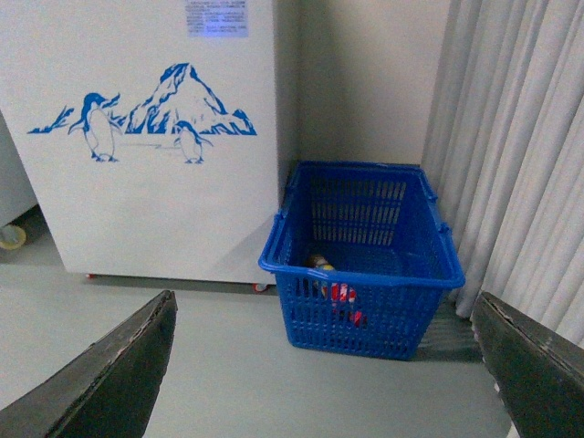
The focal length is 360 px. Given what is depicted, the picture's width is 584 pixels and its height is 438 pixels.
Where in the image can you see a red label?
(342, 296)

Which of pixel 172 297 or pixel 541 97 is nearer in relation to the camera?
pixel 172 297

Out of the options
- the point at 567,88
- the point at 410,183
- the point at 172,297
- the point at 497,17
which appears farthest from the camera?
the point at 410,183

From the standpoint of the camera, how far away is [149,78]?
63.7 centimetres

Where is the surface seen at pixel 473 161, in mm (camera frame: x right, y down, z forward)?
(379, -129, 757)

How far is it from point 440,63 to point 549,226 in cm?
55.2

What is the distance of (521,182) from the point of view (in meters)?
0.581

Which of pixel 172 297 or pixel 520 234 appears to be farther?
pixel 520 234

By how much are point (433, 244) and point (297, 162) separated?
1.294 ft

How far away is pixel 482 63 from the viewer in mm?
687

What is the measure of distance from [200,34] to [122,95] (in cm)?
18.6

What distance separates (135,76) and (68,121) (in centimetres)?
17.2

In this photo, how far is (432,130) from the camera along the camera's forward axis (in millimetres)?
934

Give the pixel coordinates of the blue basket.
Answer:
(365, 265)

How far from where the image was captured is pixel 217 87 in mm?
640

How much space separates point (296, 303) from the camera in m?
0.705

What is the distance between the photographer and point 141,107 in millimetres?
665

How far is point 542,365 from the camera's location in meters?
0.076

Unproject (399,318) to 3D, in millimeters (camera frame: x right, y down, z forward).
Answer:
(201, 180, 684)
